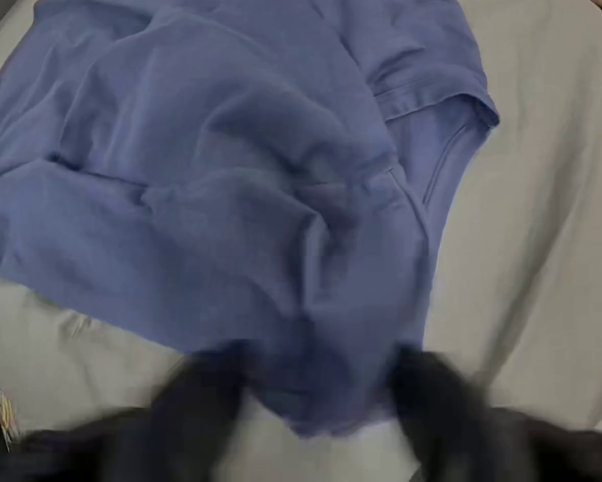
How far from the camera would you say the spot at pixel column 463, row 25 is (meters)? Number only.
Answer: 0.141
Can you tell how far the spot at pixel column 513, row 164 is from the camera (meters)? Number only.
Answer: 0.140
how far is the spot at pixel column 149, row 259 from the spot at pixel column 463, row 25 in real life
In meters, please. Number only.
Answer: 0.241
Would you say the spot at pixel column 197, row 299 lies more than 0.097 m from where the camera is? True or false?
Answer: true
